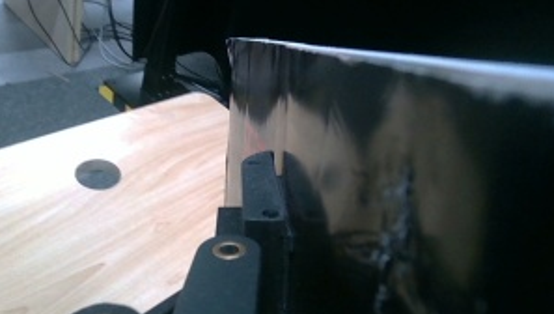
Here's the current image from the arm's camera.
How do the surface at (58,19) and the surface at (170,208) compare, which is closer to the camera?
The surface at (170,208).

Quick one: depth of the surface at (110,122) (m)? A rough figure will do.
0.5 meters.

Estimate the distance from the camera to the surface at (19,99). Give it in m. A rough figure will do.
1.4 meters.

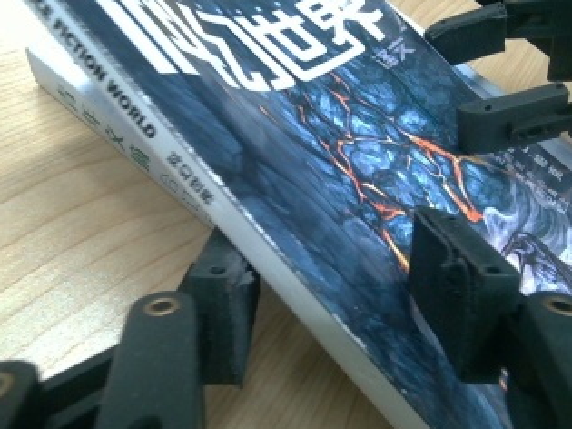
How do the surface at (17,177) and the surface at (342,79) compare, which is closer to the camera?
The surface at (17,177).

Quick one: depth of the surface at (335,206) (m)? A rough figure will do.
0.1 meters.

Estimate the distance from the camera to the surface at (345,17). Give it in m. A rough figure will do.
0.2 meters.

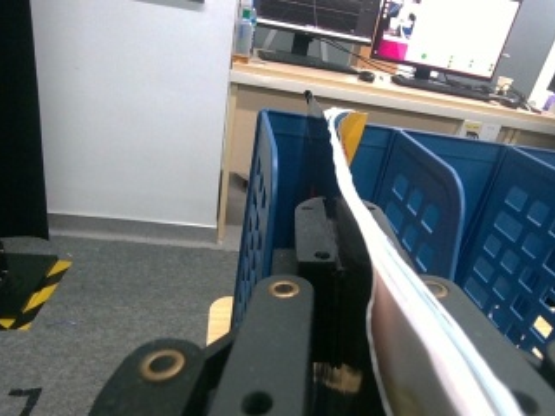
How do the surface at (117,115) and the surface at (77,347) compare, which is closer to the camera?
The surface at (77,347).

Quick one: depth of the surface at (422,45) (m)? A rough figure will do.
1.7 meters.

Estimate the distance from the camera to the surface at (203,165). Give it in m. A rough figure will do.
1.5 meters.

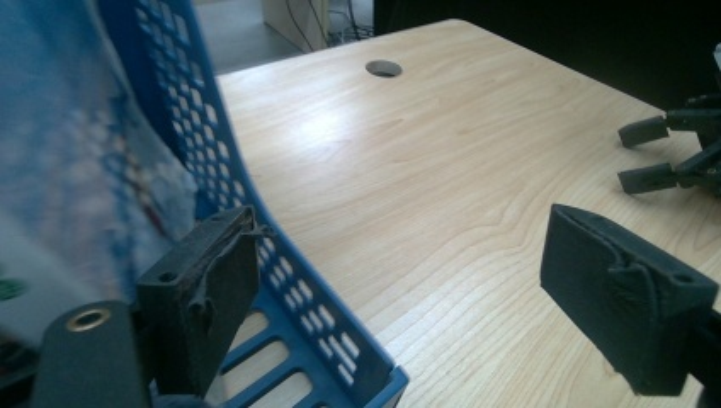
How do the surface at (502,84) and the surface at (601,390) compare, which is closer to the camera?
The surface at (601,390).

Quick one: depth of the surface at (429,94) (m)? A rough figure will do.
0.5 meters.

